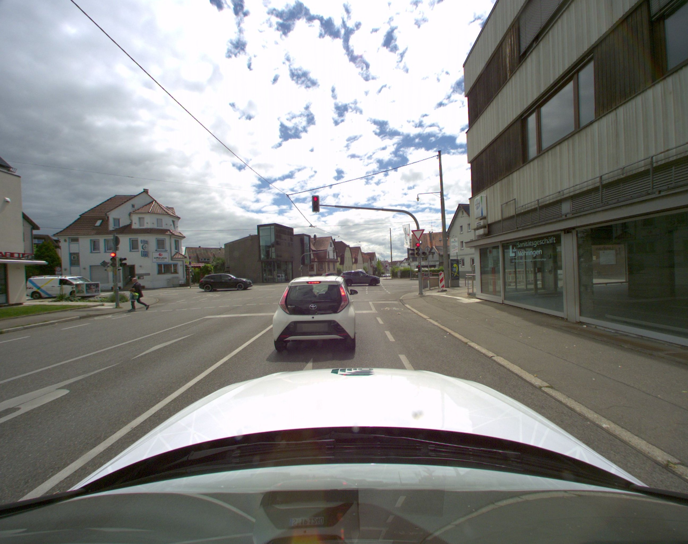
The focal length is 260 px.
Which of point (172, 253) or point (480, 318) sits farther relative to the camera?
point (172, 253)

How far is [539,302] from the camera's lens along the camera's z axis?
311 inches

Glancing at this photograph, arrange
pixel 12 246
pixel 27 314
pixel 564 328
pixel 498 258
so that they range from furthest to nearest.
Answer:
pixel 12 246
pixel 27 314
pixel 498 258
pixel 564 328

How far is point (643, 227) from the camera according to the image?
8.76m

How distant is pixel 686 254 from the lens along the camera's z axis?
39.1ft

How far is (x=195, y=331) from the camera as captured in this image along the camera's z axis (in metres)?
7.25

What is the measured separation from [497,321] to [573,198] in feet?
11.5

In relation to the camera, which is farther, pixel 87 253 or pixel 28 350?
pixel 87 253

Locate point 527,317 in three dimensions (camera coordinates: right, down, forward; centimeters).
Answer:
(512, 131, 736)

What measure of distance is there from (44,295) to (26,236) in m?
12.7

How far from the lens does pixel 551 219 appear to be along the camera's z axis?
23.0ft

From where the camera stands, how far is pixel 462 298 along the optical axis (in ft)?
39.3

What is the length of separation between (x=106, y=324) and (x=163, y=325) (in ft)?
9.17

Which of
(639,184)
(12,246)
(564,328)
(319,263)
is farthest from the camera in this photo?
(319,263)

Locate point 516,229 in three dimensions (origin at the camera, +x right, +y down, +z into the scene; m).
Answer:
(5.23, -1.25, 8.05)

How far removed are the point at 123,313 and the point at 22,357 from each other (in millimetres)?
8871

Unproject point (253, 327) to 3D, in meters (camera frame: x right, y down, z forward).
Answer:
(-2.76, 1.62, 7.43)

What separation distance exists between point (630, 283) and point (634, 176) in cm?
661

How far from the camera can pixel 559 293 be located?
6937mm

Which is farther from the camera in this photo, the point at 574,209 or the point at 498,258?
the point at 498,258

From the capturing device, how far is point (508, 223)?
29.6ft

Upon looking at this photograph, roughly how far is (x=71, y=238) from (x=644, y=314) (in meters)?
51.8

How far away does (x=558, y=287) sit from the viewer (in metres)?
6.93
